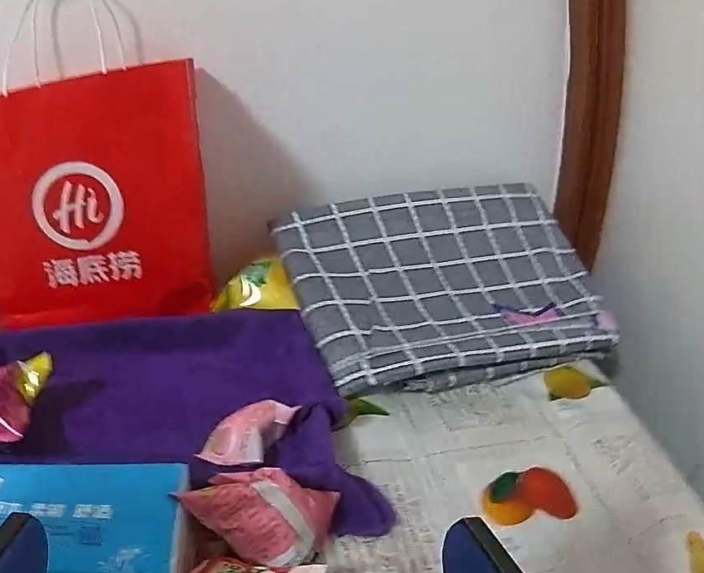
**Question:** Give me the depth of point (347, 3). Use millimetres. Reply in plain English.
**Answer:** Point (347, 3) has a depth from the camera of 494 mm.

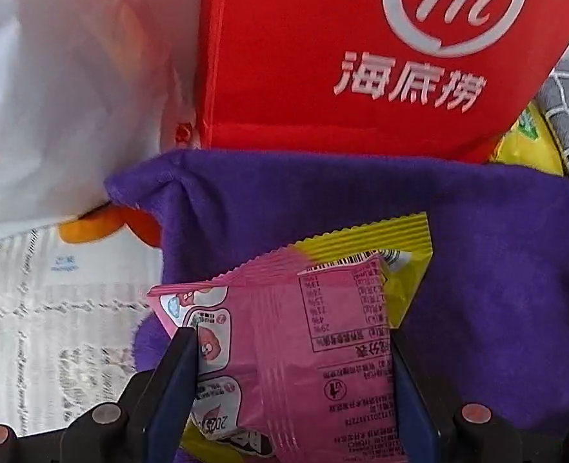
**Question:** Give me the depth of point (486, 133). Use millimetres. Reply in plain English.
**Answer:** Point (486, 133) has a depth from the camera of 253 mm.

